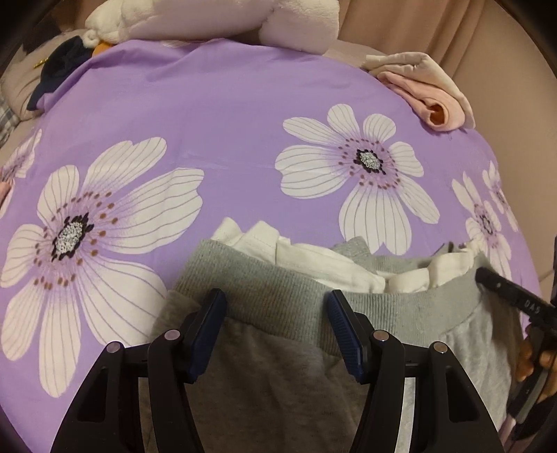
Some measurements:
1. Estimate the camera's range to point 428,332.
115mm
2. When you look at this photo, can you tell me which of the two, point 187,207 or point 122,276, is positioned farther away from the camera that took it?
point 187,207
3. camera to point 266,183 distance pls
185mm
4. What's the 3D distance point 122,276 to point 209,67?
322mm
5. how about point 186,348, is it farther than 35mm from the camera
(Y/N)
Y
